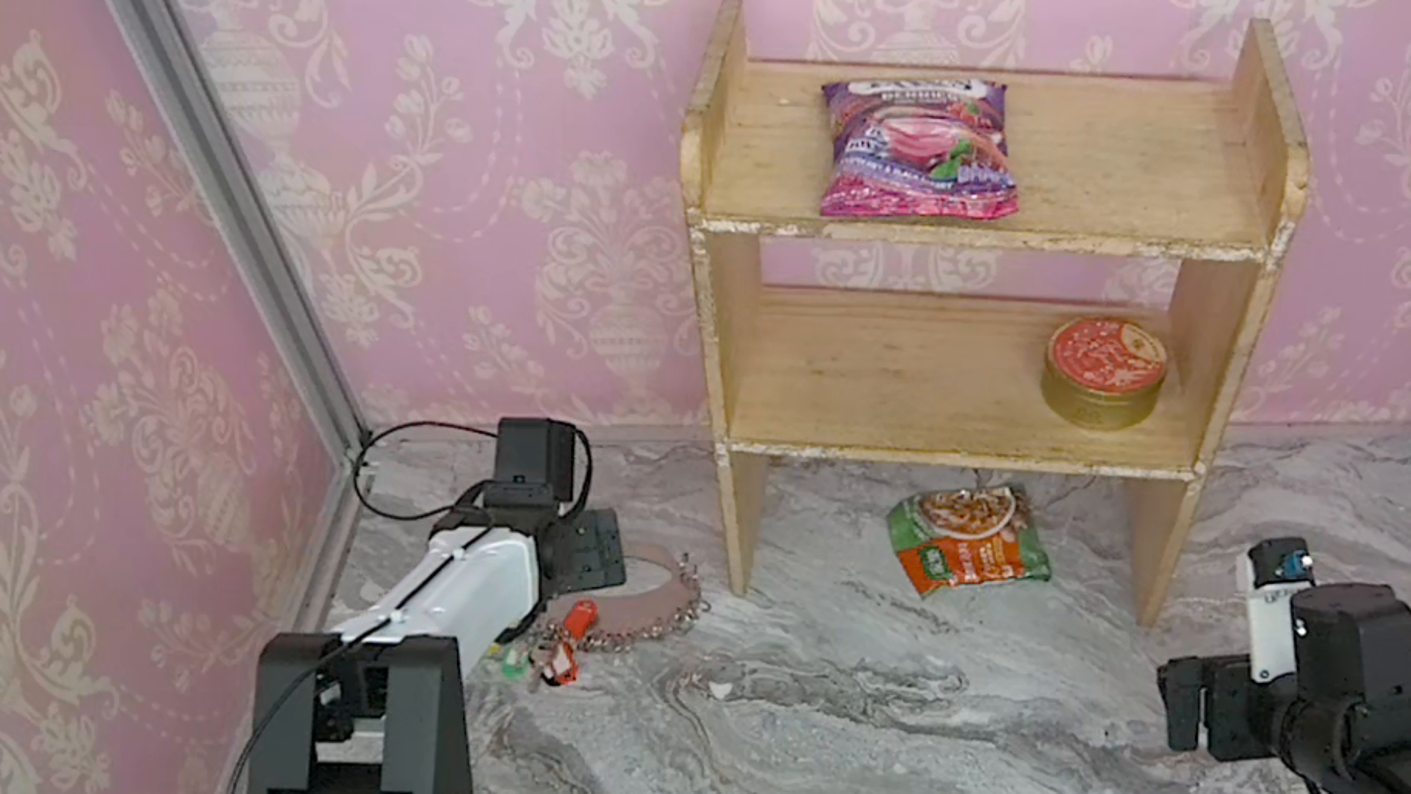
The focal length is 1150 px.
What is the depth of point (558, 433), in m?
0.846
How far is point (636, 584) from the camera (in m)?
1.110
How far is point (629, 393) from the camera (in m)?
1.244
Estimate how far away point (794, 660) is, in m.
1.048
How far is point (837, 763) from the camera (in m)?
0.986
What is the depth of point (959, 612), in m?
1.086
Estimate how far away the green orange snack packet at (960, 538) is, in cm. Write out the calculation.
Actual size ≈ 13.9 cm
Opposite edges: (889, 546), (1031, 530)
Size in pixels = √((1031 − 889)² + (546 − 530)²) = 143 px
Depth = focal length × actual size ÷ size in pixels = 1150 × 13.9 ÷ 143 = 111.8 cm
